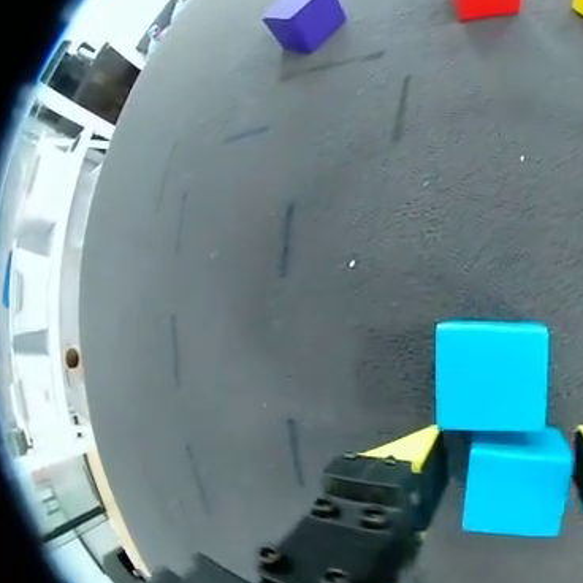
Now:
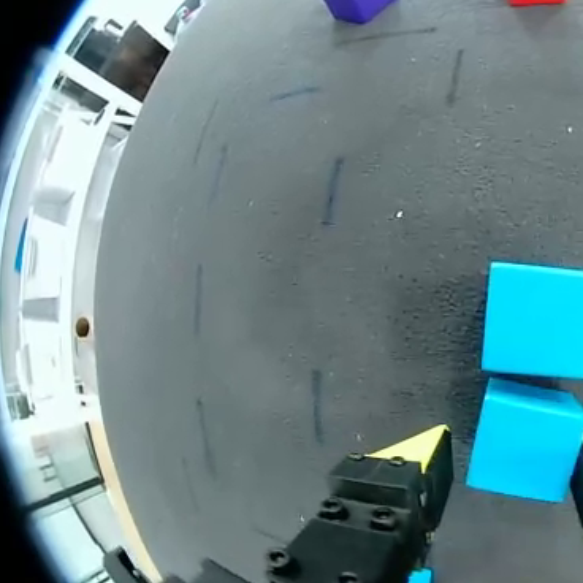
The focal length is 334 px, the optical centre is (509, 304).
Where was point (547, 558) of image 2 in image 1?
[528, 581]
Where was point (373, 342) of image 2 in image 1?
[339, 392]
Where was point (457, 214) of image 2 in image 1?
[408, 260]
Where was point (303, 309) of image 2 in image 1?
[271, 361]
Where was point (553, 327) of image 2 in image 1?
[504, 385]
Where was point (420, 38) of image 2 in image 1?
[367, 66]
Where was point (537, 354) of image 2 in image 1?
[490, 412]
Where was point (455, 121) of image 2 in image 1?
[403, 157]
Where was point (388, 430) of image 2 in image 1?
hidden
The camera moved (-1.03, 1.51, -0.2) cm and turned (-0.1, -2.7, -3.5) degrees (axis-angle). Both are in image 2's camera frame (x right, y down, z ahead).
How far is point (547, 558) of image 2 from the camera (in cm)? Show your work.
In image 1: (528, 581)
Lens distortion: too large to triangulate
Depth by eye ≈ 11.5 cm
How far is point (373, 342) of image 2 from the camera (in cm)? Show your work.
In image 1: (339, 392)
Lens distortion: too large to triangulate
Depth by eye ≈ 11.7 cm
